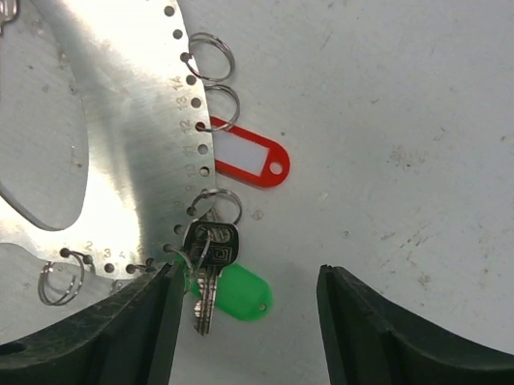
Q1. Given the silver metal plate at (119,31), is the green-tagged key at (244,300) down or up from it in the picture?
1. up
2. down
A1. 2.

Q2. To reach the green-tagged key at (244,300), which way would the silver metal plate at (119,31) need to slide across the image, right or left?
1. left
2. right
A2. 2.

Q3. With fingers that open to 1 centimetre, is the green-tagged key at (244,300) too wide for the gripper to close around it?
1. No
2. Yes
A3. 2.

